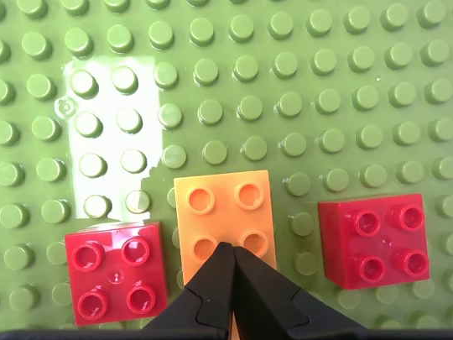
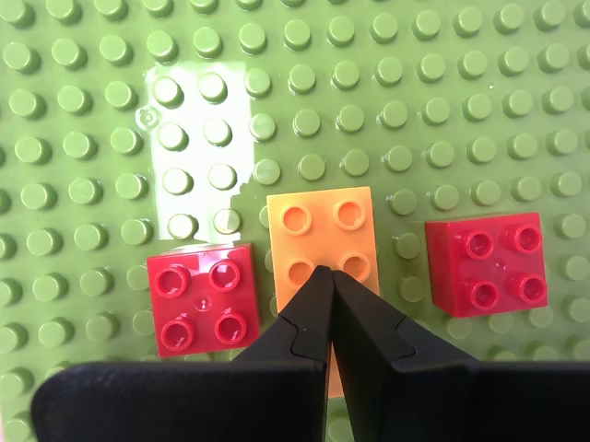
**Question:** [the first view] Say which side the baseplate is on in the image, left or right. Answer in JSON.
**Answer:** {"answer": "right"}

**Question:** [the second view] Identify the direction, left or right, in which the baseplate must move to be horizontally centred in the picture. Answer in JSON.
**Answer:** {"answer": "left"}

